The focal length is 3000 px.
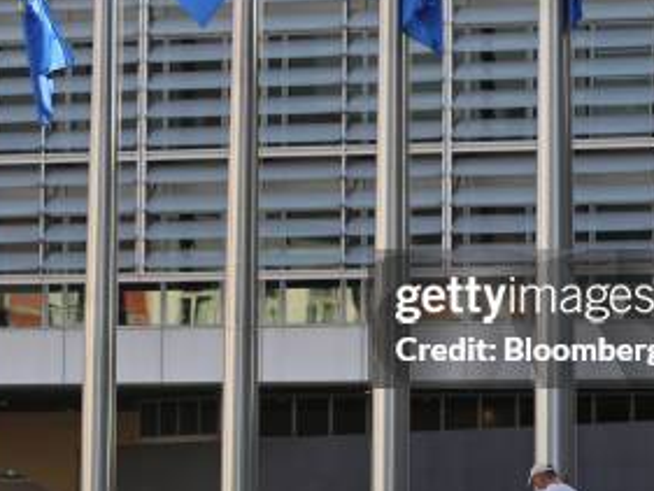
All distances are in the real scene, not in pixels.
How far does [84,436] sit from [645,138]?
19275 millimetres

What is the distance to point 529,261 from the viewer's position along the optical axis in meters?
54.3

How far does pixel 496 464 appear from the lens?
56.9m

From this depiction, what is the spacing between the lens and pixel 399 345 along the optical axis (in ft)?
116

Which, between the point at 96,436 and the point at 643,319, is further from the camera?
the point at 643,319

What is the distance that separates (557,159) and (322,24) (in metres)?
23.2

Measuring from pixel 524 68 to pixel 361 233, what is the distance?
427cm

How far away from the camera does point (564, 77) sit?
33.4 metres

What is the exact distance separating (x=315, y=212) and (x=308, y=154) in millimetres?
1095

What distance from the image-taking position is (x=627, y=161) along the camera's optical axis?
54.0 m

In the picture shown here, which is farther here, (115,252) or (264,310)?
(264,310)

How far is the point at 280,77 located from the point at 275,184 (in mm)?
2029

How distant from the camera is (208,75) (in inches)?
2220

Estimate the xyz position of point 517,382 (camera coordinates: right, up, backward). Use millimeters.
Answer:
(3554, -2556, -56097)

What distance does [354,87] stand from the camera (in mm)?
55821

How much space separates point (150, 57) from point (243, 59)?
2084 centimetres

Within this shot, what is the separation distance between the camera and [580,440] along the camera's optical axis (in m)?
55.8

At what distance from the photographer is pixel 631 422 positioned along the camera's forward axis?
55.8m

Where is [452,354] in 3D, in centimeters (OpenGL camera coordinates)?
(223, -194, -5338)

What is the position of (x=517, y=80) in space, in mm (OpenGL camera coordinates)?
(3494, 3026, -54968)

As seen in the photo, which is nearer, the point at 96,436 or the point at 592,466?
the point at 96,436
